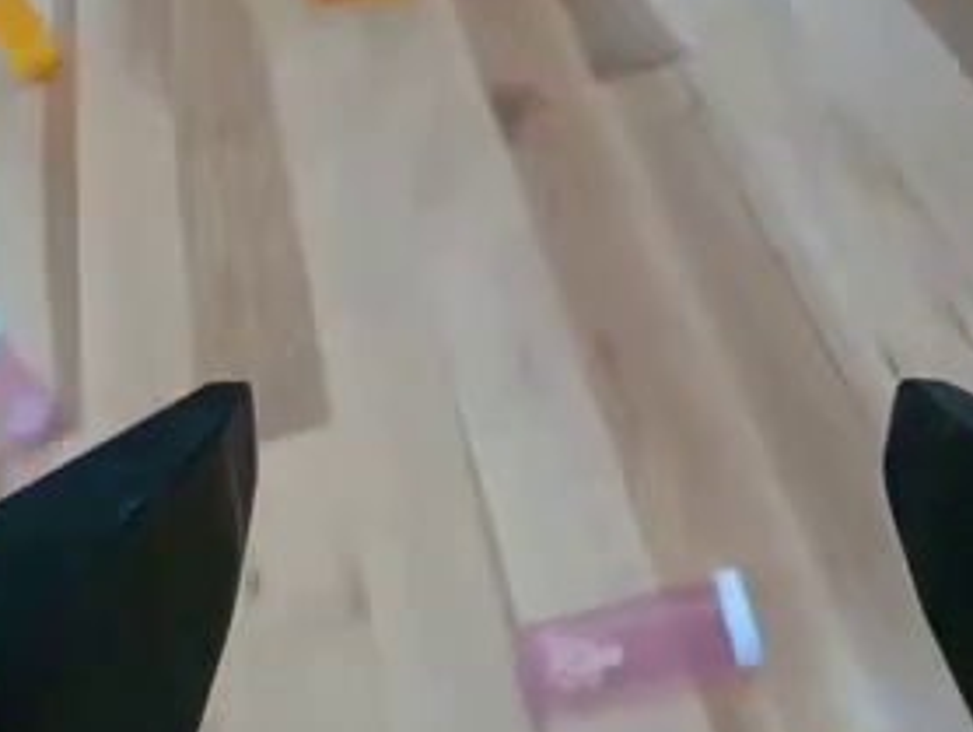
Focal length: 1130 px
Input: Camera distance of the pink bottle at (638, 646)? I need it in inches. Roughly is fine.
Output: The camera is 12 inches from the pink bottle at (638, 646).
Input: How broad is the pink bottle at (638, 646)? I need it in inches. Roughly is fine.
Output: That'd be about 1 inch.
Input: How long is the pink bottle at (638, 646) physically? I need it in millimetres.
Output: Somewhere around 71 millimetres.
